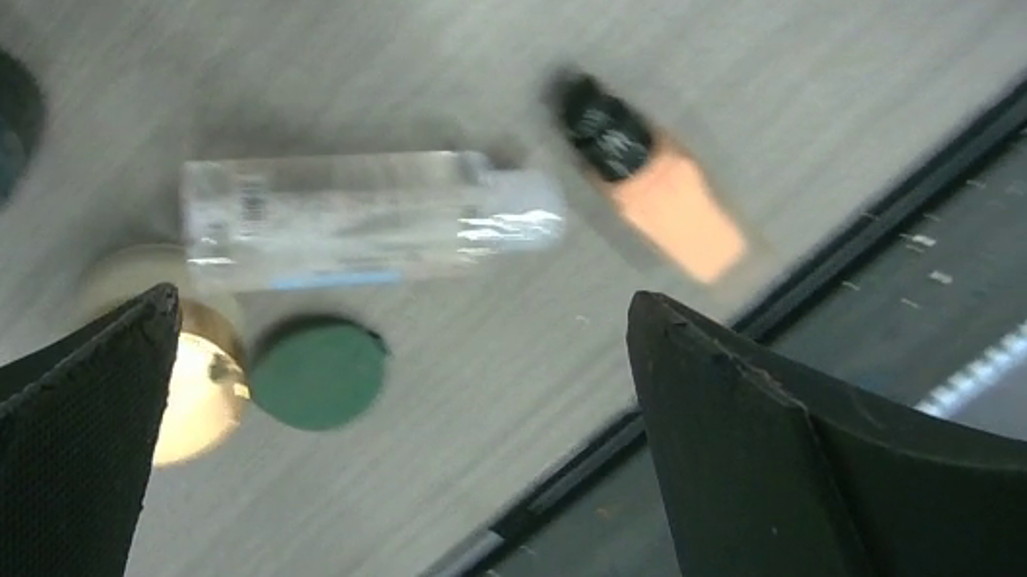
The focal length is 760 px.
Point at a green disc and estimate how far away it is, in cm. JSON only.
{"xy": [316, 376], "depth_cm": 28.6}
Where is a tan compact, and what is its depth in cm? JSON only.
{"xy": [655, 186], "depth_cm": 25.2}
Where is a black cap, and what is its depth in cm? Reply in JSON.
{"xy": [613, 138], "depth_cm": 24.5}
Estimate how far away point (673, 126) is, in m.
0.279
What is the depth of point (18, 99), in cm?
20.8
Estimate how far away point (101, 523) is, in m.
0.107
